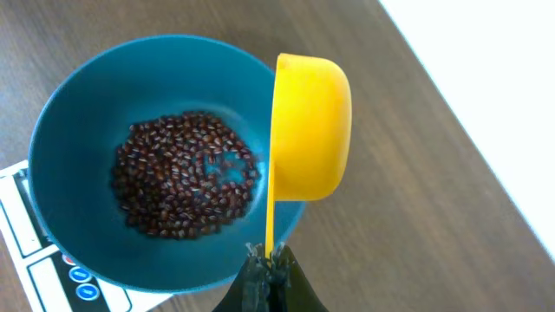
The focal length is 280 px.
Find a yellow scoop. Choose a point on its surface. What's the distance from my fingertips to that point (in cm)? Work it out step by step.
Where the fingertips would meet: pixel (274, 258), depth ≈ 9.5 cm
Yellow scoop: pixel (310, 109), depth ≈ 10.1 cm
Ahead = object depth - fingertip depth = 10.1 - 9.5 = 0.6 cm
Right of the fingertips ≈ 1.3 cm
Down from the fingertips ≈ -5.1 cm
Total distance = √(ahead² + right² + down²) = √(0.6² + 1.3² + (-5.1)²) = 5.3 cm
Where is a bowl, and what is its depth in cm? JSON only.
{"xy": [172, 74], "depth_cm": 22.0}
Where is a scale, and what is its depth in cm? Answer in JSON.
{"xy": [62, 289], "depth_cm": 21.1}
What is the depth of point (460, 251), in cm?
31.7
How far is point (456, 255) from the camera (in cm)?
31.5
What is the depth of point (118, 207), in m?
0.209
